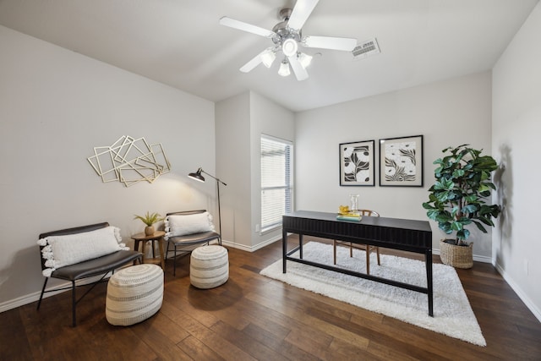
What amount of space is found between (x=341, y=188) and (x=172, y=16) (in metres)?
3.65

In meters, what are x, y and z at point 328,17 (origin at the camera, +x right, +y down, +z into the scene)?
(0.53, -1.49, 1.92)

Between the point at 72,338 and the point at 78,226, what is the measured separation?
120 cm

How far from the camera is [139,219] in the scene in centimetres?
296

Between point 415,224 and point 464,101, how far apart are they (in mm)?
2374

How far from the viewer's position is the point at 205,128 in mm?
3885

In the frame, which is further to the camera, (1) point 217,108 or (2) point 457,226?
(1) point 217,108

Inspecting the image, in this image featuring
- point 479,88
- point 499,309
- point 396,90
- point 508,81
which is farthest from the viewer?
point 396,90

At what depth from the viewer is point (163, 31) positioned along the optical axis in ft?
6.95

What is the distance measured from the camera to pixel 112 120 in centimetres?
273

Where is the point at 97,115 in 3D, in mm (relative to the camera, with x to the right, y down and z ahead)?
(-2140, -806, 2602)

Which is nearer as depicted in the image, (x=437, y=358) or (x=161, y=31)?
(x=437, y=358)

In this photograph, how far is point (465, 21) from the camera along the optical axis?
6.59 feet

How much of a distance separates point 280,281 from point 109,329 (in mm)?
1676

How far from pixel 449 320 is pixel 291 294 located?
1.40 m

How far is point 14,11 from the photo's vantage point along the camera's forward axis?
1.85 m

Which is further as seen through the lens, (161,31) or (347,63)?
(347,63)

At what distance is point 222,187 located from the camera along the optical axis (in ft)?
13.0

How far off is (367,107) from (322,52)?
1831 mm

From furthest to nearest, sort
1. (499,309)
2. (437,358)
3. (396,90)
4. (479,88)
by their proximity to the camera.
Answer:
(396,90) → (479,88) → (499,309) → (437,358)

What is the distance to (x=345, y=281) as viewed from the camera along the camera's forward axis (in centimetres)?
250

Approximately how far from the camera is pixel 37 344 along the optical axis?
1611mm

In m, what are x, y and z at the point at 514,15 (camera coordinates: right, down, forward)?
(2.27, -1.53, 1.95)
